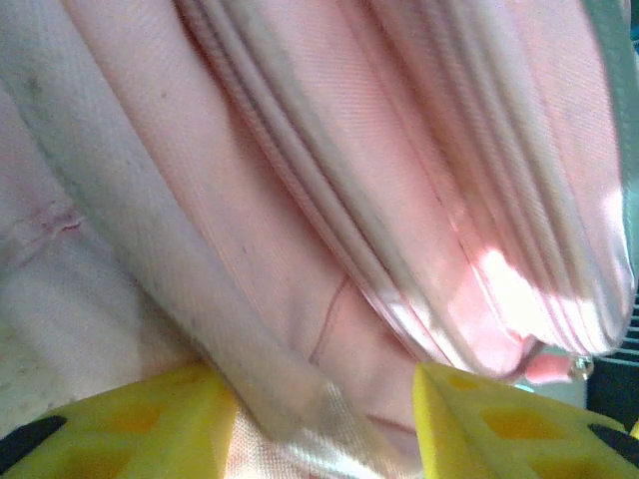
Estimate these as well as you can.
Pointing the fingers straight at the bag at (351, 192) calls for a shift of 1 cm right and 4 cm up.
